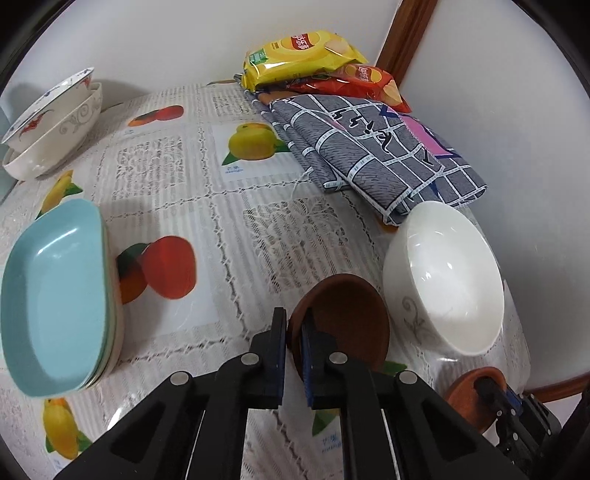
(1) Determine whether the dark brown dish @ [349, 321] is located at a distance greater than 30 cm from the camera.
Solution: no
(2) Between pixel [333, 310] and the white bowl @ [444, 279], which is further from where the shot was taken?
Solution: the white bowl @ [444, 279]
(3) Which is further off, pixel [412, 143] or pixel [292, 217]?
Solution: pixel [412, 143]
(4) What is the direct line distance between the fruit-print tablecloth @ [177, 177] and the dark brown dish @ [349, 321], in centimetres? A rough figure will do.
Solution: about 19 cm
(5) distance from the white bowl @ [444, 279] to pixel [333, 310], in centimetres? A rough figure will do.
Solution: about 13 cm
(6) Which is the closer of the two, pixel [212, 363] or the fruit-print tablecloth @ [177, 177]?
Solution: pixel [212, 363]
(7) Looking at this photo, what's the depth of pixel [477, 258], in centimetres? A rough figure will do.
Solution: about 15 cm
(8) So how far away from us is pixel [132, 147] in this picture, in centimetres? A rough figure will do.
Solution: about 19 cm
